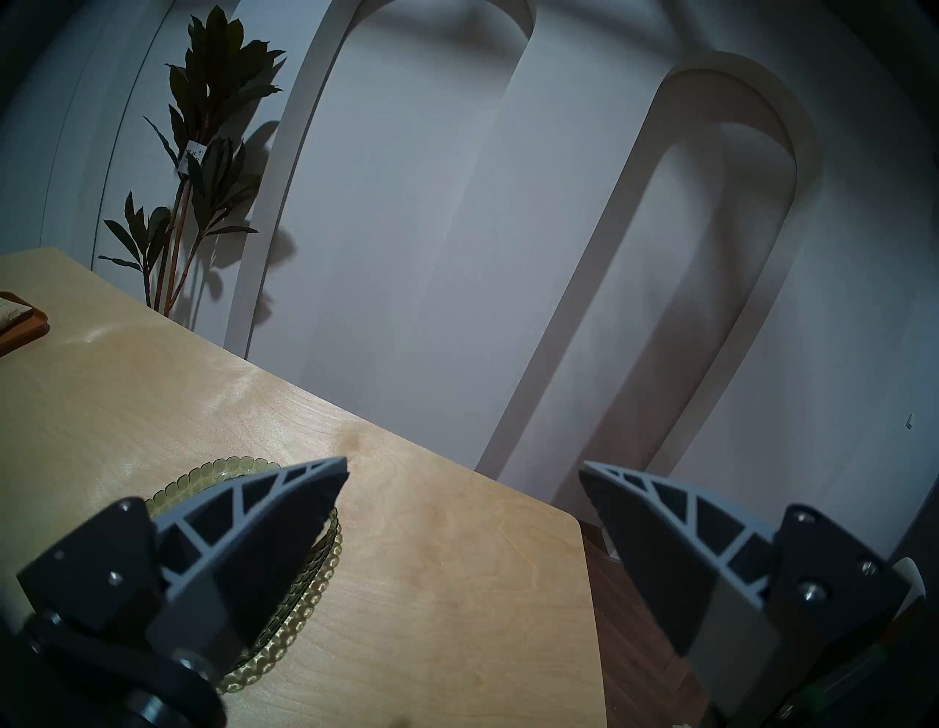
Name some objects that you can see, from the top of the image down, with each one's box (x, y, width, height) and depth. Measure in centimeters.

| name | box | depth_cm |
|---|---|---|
| green leafy plant | [98, 6, 186, 310] | 102.3 |
| green glass plate | [146, 456, 196, 237] | 24.4 |

